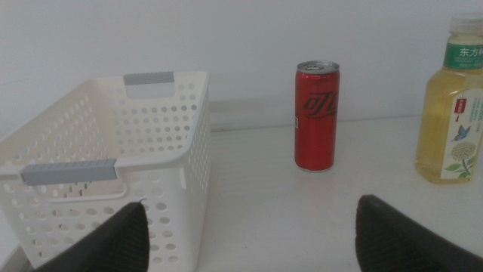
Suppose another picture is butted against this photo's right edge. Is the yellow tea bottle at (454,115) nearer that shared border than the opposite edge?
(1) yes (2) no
(1)
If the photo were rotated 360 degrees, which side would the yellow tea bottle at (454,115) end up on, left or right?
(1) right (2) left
(1)
